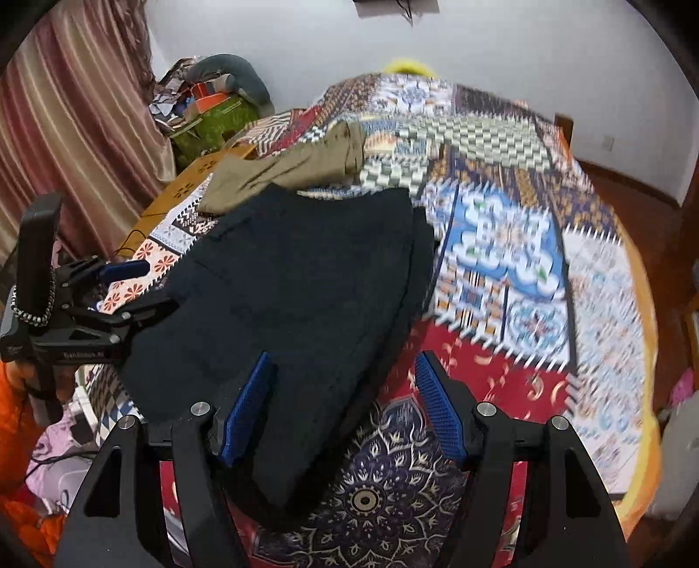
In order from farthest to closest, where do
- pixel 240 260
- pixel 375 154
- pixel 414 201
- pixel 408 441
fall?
pixel 375 154
pixel 414 201
pixel 240 260
pixel 408 441

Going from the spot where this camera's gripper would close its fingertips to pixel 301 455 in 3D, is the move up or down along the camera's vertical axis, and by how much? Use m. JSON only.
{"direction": "down", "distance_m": 0.031}

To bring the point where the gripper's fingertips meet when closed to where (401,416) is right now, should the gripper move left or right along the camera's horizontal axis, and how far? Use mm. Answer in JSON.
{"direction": "right", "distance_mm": 31}

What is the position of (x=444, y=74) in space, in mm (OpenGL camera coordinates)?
(548, 1128, -999)

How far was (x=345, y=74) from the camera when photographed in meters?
1.171

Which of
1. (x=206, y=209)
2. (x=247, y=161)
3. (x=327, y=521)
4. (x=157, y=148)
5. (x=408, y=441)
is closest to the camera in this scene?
(x=327, y=521)

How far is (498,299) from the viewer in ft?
0.660

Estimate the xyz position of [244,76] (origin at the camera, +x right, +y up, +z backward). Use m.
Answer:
(-0.584, 1.306, -1.190)

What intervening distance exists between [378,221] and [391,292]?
6.2cm

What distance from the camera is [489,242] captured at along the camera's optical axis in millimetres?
246

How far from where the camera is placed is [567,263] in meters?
0.206

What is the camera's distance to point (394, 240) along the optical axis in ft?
0.548

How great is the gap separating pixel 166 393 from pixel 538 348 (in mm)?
264

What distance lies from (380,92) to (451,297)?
0.616 m

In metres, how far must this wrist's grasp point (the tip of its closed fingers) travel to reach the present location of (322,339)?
0.017

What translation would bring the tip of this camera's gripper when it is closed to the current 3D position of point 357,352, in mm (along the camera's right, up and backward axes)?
(7, 8, 5)

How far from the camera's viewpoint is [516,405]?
142 mm

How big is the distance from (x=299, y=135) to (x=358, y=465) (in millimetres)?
654

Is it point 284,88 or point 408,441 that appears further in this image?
point 284,88

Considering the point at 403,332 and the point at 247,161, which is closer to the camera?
the point at 403,332

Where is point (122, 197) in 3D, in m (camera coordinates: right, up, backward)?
(-1.320, 0.567, -1.170)

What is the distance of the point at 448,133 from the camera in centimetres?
42.4

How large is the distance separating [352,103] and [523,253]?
1.863 feet

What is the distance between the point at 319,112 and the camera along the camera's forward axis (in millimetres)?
610

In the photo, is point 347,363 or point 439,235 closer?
point 347,363

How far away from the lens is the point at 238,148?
0.816 m

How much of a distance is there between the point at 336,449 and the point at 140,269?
0.256 metres
